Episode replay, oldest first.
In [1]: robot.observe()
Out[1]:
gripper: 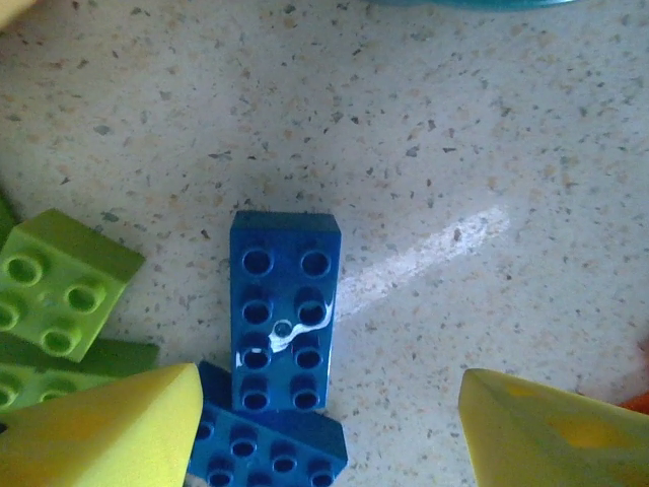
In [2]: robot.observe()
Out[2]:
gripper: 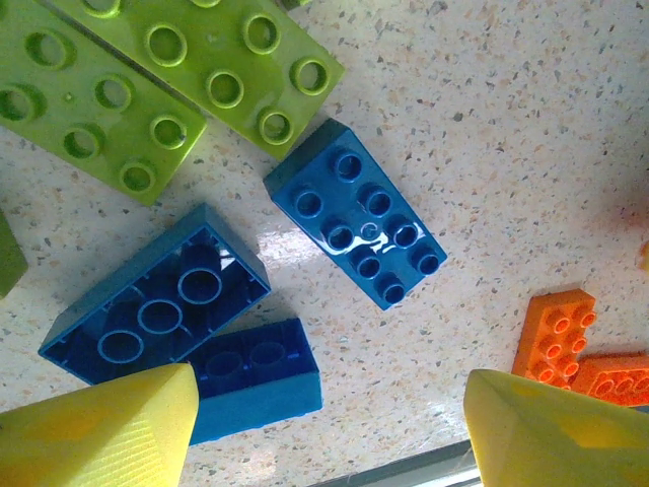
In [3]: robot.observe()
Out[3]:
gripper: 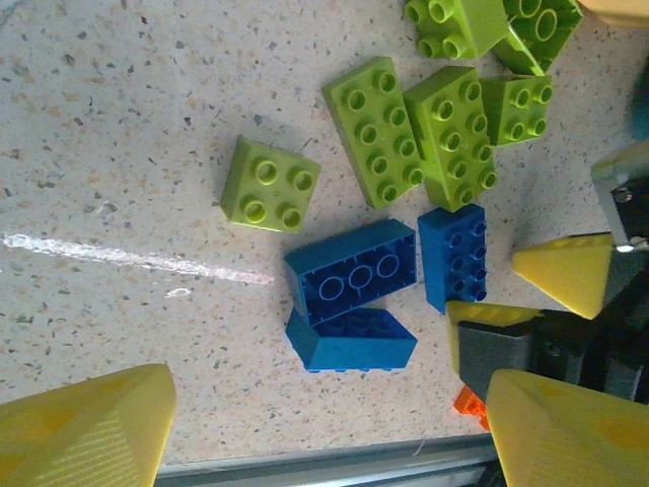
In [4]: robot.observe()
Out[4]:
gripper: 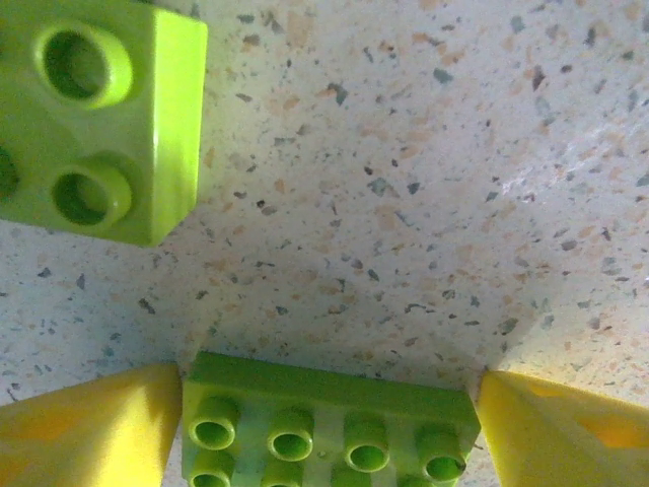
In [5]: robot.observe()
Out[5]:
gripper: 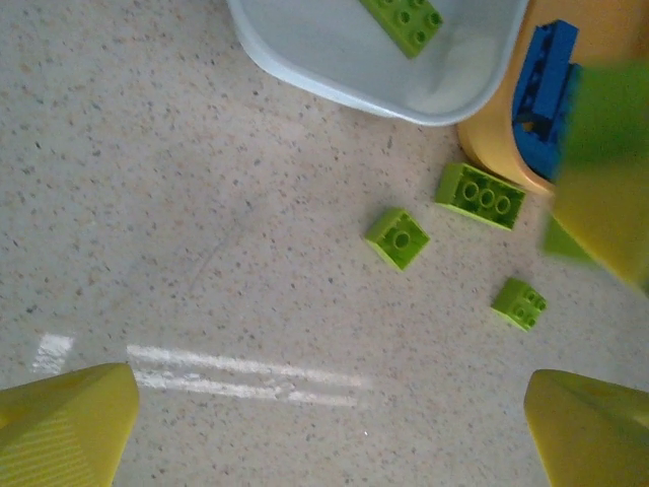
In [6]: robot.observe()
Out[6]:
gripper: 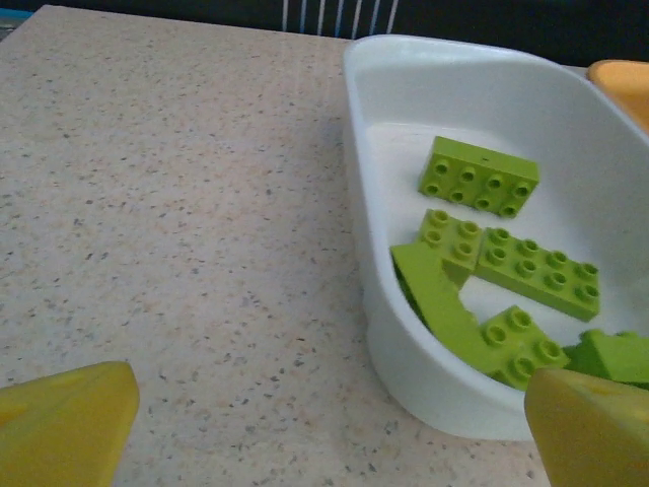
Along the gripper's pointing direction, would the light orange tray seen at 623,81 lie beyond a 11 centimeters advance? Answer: yes
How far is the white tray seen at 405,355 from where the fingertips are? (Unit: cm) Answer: 3.7
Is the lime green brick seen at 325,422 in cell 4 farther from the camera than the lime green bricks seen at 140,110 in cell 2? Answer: no
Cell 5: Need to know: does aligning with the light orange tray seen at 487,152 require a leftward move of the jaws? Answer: no
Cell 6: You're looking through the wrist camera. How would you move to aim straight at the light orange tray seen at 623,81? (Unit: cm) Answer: right: 21.3, then up: 4.8
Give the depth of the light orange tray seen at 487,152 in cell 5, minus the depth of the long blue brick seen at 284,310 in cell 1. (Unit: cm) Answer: 14.5
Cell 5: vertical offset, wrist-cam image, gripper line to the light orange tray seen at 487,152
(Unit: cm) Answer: up: 0.7
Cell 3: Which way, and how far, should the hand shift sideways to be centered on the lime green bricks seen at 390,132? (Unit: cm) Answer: right: 2.6
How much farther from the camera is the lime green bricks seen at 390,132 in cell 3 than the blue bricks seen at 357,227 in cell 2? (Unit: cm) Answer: 5.1
